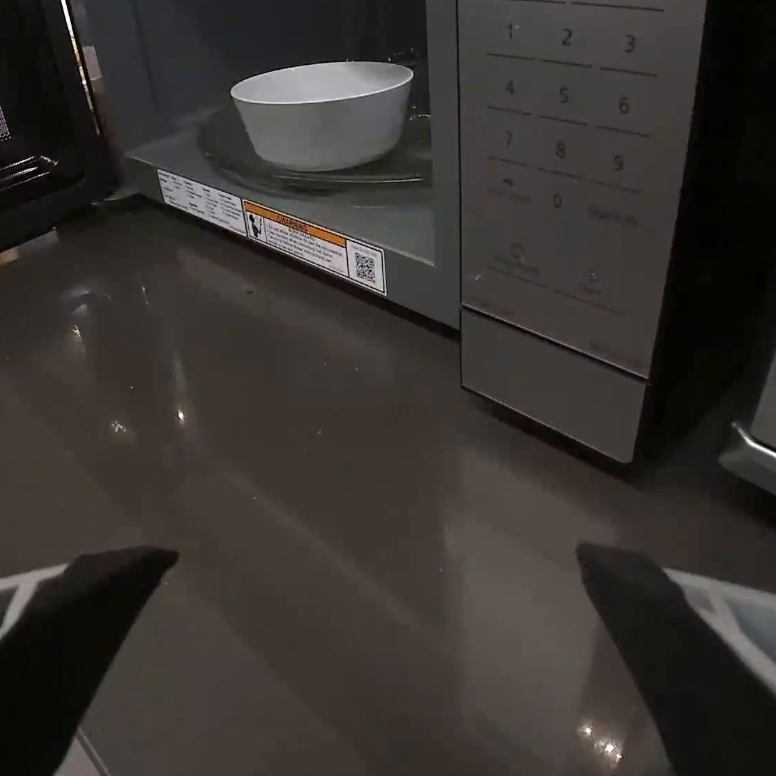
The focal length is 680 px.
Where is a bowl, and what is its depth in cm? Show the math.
Position in the image: (324, 111)
Edge pixels: (242, 124), (408, 111)
Apparent span = √((408 - 242)² + (124 - 111)²) = 167 px
Physical span ≈ 10.2 cm
Depth = focal length × physical span / apparent span = 680 × 10.2 / 167 = 41.5 cm
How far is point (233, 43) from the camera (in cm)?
59.0
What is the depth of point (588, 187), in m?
0.213
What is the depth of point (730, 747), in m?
0.074
